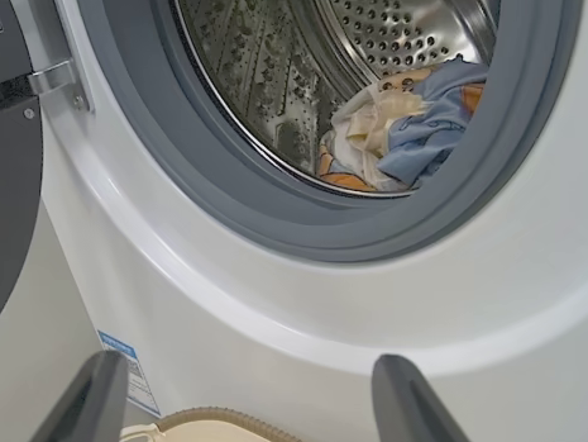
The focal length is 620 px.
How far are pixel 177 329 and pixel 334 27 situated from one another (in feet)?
1.105

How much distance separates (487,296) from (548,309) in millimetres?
33

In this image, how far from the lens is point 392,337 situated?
0.402 m

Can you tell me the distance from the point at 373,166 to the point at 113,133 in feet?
0.667

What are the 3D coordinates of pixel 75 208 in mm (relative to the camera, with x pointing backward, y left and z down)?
(-537, 193, -10)

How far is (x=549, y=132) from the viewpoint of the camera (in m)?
0.287

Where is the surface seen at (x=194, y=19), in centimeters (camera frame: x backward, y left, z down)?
(-50.3, 8.0, -15.9)

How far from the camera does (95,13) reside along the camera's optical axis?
42.1cm

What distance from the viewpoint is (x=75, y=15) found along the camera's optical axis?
432mm

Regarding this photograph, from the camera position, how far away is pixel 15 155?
45.5 centimetres

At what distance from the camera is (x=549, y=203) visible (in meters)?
0.301

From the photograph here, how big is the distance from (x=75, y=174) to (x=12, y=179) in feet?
0.194

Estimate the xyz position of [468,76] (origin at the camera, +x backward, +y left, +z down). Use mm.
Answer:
(-426, -113, -93)

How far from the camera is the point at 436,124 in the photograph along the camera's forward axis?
0.428 meters

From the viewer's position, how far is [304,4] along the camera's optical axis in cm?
63.7

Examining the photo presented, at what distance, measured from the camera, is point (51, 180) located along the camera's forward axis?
0.537 m

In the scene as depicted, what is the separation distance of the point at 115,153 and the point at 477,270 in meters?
0.290

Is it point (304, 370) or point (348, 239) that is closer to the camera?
point (348, 239)

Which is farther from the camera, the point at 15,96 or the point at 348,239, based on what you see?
the point at 15,96

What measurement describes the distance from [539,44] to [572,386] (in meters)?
0.167
